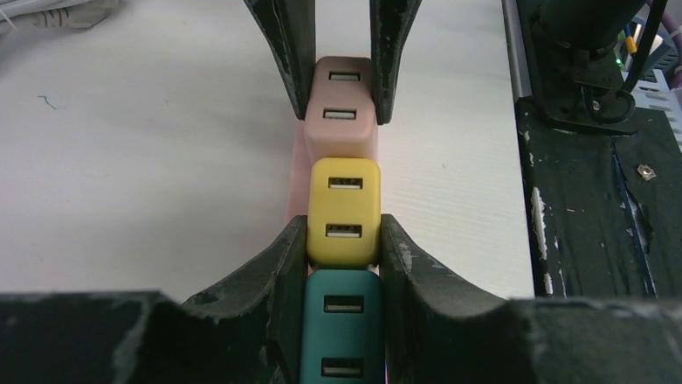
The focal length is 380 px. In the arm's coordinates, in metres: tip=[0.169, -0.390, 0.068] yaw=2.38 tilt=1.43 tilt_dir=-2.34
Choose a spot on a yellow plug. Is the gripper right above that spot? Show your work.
Yellow plug: at (344, 199)
Where the gripper would land: (345, 222)
Offset right in the picture: about -0.001 m
Offset up in the picture: about 0.000 m
Picture right, in the arm's axes = (cos(yaw), sin(yaw)) = (cos(2.38), sin(2.38)) = (-0.724, 0.690)
Picture up, in the arm's axes = (-sin(yaw), cos(yaw)) = (-0.690, -0.724)
Move = offset right * picture right + offset up * picture up = -0.001 * (-0.724, 0.690) + 0.000 * (-0.690, -0.724) = (0.001, -0.001) m
Target = tip + move = (0.169, -0.390) + (0.001, -0.001) = (0.170, -0.391) m
Distance to move = sqrt(0.001^2 + (-0.001)^2) = 0.001 m
Lined up (within 0.02 m)? 0.001 < 0.02, so yes
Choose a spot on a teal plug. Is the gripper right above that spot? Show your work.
Teal plug: at (343, 332)
Where the gripper would land: (345, 222)
Offset right in the picture: about -0.002 m
Offset up in the picture: about -0.043 m
Picture right, in the arm's axes = (cos(yaw), sin(yaw)) = (cos(2.38), sin(2.38)) = (-0.724, 0.690)
Picture up, in the arm's axes = (-sin(yaw), cos(yaw)) = (-0.690, -0.724)
Move = offset right * picture right + offset up * picture up = -0.002 * (-0.724, 0.690) + (-0.043) * (-0.690, -0.724) = (0.031, 0.030) m
Target = tip + move = (0.169, -0.390) + (0.031, 0.030) = (0.200, -0.360) m
Distance to move = sqrt(0.031^2 + 0.030^2) = 0.043 m
Lined up (within 0.02 m)? 0.043 >= 0.02, so no
